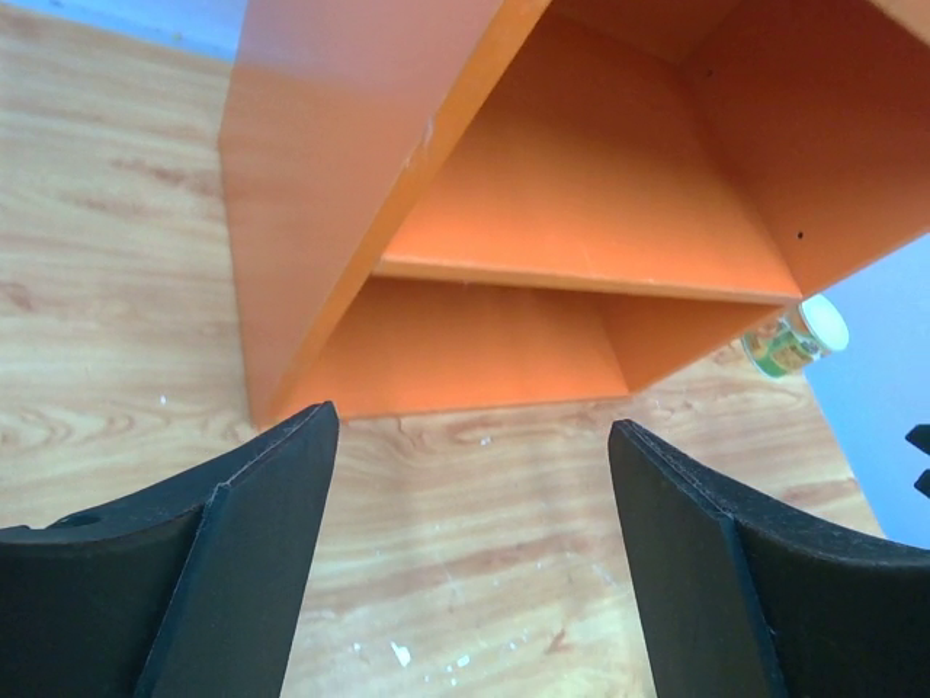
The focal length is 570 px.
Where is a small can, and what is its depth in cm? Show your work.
Pixel: (811, 330)
Edge pixels: (755, 363), (840, 316)
Span in pixels = sqrt((840 - 755)^2 + (363 - 316)^2) = 97 px
Real span: about 10.8 cm
Depth = focal length * real span / span in pixels = 570 * 10.8 / 97 = 63.5 cm
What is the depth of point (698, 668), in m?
0.087
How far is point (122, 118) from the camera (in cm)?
40.4
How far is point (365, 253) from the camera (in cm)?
21.4
